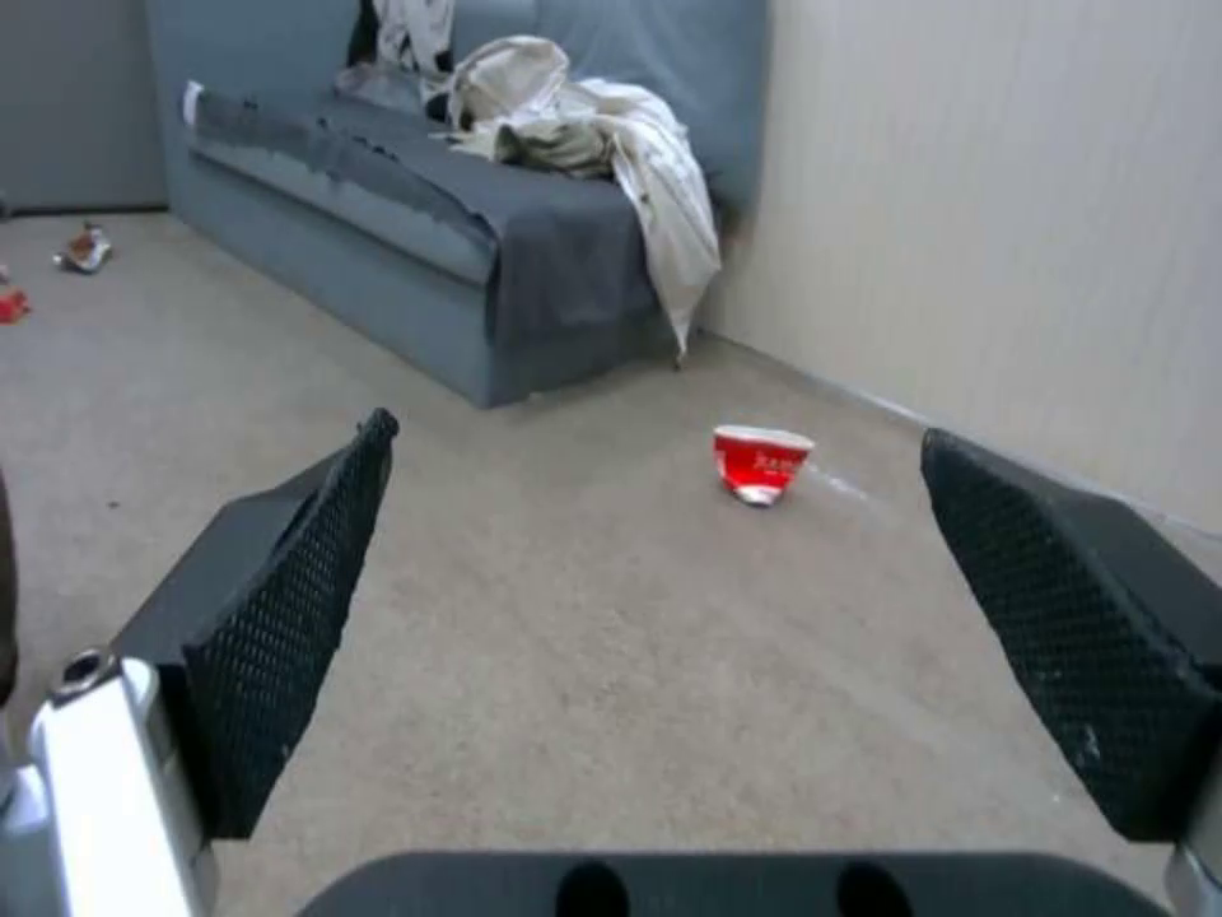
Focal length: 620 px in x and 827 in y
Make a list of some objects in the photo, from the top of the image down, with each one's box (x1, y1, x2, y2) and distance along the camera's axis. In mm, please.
- gray sofa: [148, 0, 768, 406]; 1122 mm
- beige jacket: [449, 37, 722, 355]; 1424 mm
- crumpled wrapper: [52, 222, 113, 275]; 1398 mm
- red paper cup: [714, 425, 813, 507]; 953 mm

